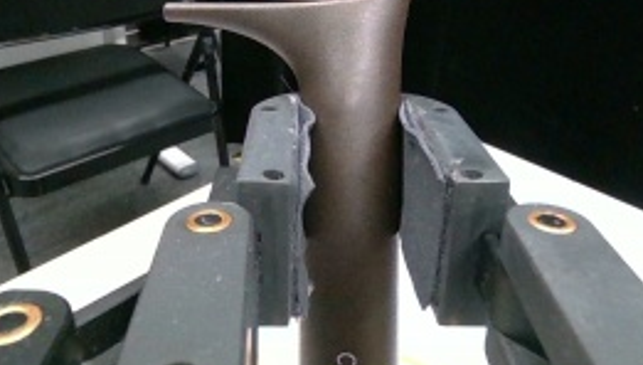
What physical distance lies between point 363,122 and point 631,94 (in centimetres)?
101.0

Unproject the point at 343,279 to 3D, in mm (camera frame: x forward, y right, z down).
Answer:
(102, 4, 18)

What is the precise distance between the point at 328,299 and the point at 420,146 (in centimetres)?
3.4

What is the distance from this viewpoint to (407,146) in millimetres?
98

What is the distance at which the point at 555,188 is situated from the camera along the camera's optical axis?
17.72 inches

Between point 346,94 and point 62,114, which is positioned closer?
point 346,94

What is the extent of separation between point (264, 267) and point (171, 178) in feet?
5.023

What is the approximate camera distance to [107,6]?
0.783 m

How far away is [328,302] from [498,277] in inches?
1.41

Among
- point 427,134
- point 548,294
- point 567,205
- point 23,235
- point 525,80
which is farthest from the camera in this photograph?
point 23,235

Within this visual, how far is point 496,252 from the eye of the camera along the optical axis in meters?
0.079

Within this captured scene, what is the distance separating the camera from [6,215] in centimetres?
86.0

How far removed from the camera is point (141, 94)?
1.012 m

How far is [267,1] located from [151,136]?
88.4cm

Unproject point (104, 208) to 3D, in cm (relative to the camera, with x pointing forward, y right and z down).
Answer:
(142.7, -58.0, 6.8)

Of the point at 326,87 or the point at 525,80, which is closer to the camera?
the point at 326,87

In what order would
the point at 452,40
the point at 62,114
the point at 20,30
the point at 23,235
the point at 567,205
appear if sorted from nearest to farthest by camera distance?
the point at 567,205 → the point at 20,30 → the point at 62,114 → the point at 452,40 → the point at 23,235

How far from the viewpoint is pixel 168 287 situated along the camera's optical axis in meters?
0.062

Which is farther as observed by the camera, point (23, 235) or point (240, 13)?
point (23, 235)

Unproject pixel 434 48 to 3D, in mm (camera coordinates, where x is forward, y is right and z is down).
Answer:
(1213, 260, -309)

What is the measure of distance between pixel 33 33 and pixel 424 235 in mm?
811

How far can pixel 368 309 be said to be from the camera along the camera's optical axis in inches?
4.09

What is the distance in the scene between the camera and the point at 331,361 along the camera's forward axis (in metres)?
0.106
